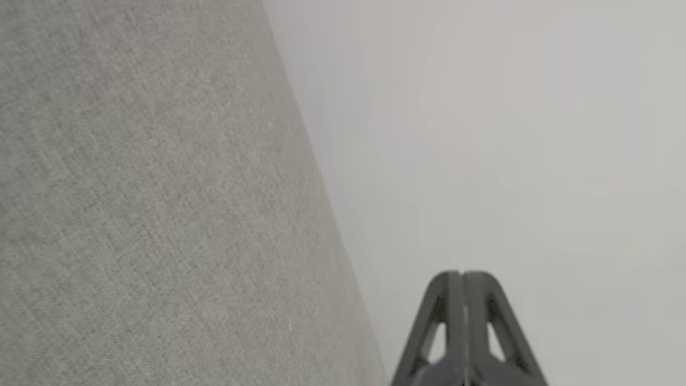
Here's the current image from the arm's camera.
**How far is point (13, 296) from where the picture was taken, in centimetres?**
approximately 18.8cm

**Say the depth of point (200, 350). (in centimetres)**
approximately 25.9cm

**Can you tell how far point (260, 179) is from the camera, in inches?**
approximately 13.3in

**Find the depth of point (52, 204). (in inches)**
approximately 8.1in

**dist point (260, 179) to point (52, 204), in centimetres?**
approximately 14.1cm

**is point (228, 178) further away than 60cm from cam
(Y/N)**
N

